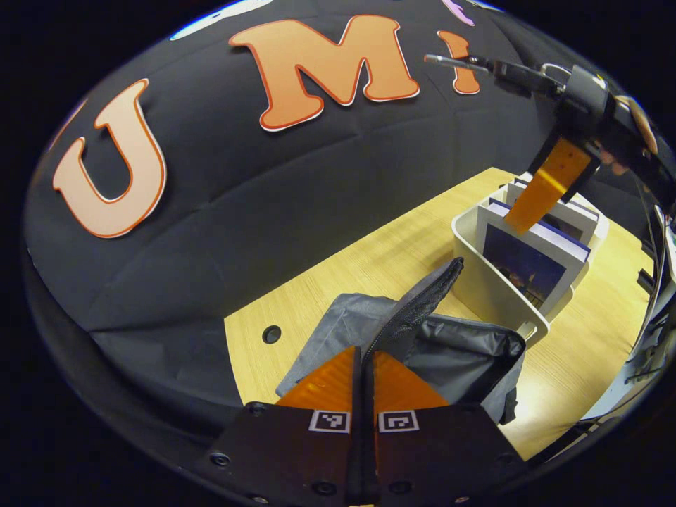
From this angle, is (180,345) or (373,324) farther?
(180,345)

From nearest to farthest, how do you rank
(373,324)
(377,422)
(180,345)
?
(377,422) < (373,324) < (180,345)

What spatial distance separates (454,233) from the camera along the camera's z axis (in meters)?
0.302

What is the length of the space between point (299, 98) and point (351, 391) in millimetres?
461

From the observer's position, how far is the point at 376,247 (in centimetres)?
59.5

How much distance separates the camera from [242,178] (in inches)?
14.70

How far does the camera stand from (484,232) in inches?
10.84

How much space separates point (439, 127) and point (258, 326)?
0.773m

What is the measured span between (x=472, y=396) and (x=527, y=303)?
16.6 cm

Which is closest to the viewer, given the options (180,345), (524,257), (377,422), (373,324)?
(377,422)

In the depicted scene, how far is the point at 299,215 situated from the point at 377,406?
45.9cm

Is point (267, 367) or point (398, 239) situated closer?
point (267, 367)

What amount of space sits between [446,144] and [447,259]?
0.380 meters

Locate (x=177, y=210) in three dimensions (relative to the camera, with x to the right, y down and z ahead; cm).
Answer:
(-30.9, -9.5, 34.4)

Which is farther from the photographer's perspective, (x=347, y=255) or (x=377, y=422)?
(x=347, y=255)

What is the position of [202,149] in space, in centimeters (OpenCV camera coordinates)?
(-23.8, -20.3, 29.8)

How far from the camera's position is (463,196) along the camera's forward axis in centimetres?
62.3

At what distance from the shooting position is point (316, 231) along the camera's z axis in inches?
21.16

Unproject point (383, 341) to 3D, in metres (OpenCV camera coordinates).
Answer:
(0.028, 0.064, 0.131)

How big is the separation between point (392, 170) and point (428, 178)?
0.478 ft

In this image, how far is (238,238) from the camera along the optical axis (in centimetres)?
45.2

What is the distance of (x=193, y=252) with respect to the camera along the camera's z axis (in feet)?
1.375

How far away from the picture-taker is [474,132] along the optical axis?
520 mm
